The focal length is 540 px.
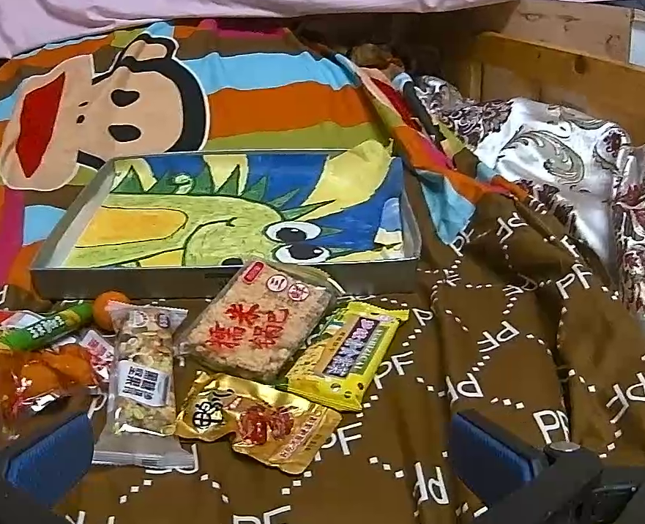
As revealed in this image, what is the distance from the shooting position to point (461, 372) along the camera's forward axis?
0.336 metres

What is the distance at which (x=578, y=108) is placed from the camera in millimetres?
643

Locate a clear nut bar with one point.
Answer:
[142,386]

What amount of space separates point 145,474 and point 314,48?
0.761 meters

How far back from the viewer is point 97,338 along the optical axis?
1.280 feet

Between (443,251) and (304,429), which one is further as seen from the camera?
(443,251)

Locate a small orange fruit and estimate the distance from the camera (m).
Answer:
(110, 307), 0.400 m

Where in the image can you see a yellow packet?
(351, 355)

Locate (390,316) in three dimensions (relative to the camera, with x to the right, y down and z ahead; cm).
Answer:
(5.1, 4.0, 40.7)

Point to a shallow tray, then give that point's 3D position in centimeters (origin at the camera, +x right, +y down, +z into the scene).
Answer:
[217,277], at (-8.7, 1.3, 45.2)

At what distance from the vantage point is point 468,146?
2.313 feet

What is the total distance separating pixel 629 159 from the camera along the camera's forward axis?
0.463m

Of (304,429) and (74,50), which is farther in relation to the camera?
(74,50)

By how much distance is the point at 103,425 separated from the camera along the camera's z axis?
320mm

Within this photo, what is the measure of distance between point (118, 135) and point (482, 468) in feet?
2.305

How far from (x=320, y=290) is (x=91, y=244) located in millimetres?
281

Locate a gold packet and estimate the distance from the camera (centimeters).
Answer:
(263, 423), 32.4 centimeters

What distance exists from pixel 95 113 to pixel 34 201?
199 millimetres

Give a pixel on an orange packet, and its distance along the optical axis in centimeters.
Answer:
(37, 375), 31.6 centimeters

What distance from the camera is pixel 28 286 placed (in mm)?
459

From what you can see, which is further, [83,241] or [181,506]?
[83,241]

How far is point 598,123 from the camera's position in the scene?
55.9 centimetres

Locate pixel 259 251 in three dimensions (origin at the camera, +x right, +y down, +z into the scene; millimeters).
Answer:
(-61, -10, 528)
